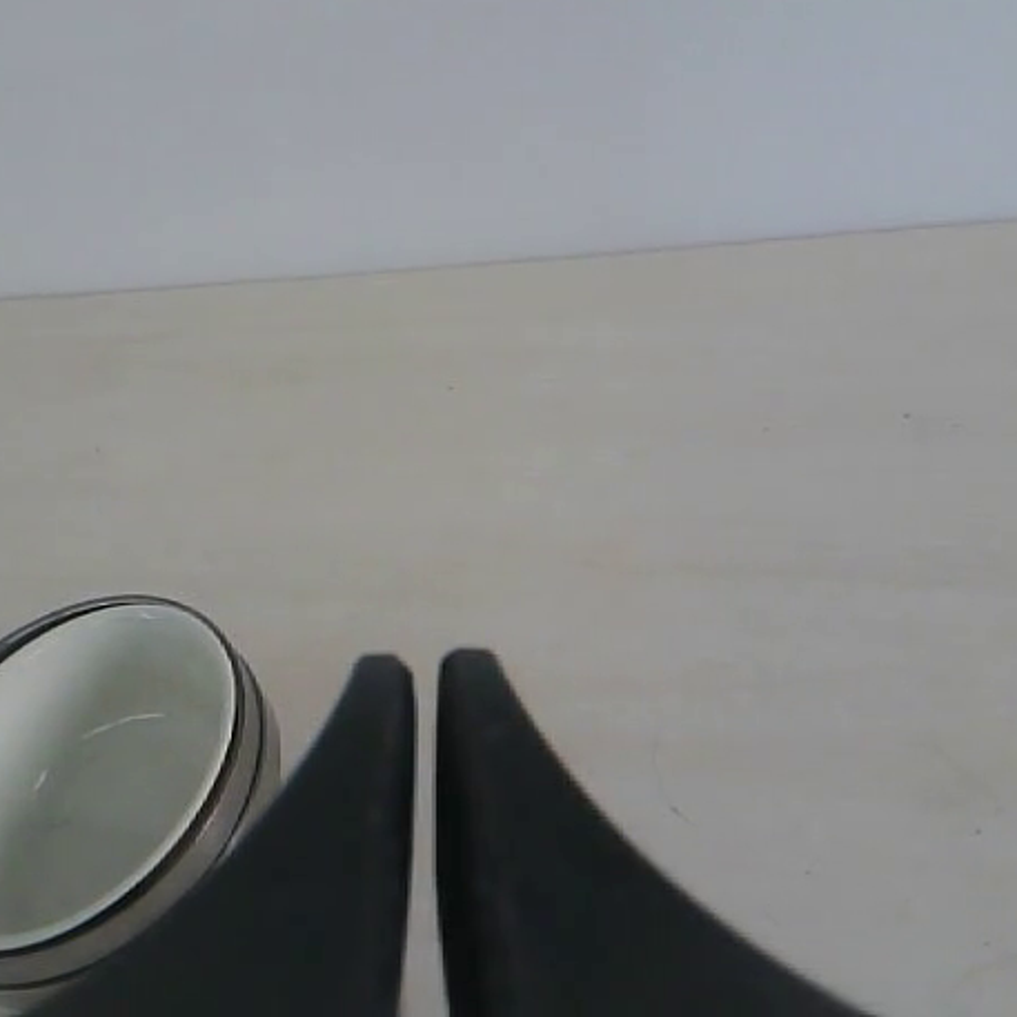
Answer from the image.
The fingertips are 27.2 centimeters off the table.
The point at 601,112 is 9.4 centimeters above the table.
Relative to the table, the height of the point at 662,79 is 10.9 centimeters.
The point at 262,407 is 0.0 centimeters above the table.
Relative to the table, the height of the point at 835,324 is 0.0 centimeters.
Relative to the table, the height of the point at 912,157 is 4.6 centimeters.
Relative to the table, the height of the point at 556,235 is 1.8 centimeters.
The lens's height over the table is 37.2 centimeters.
